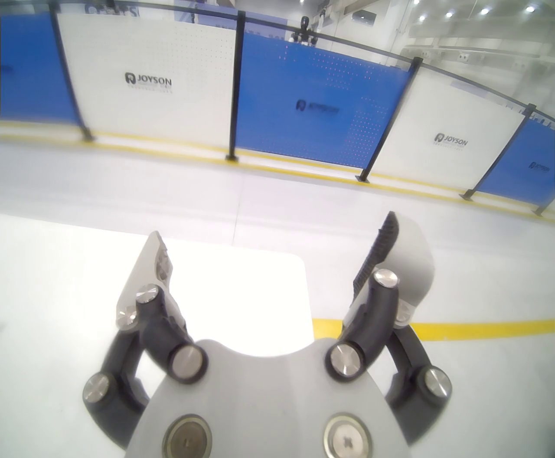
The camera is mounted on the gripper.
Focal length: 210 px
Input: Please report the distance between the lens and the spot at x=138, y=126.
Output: about 1.95m
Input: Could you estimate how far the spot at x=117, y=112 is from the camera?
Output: about 1.85m
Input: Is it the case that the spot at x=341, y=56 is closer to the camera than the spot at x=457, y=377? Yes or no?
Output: no
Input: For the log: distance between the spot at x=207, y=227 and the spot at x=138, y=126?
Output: about 1.40m
